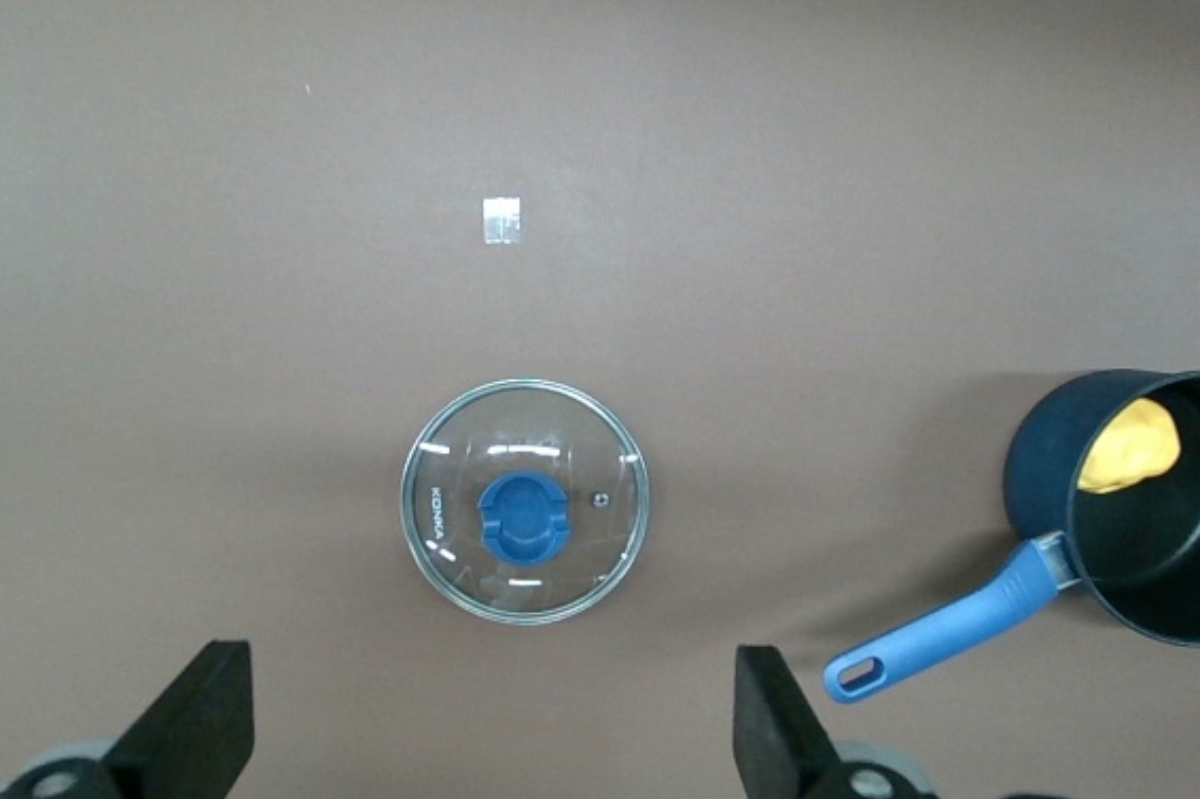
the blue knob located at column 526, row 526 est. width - 0.057m
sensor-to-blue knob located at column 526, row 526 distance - 0.543m
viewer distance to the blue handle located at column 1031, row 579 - 0.494m
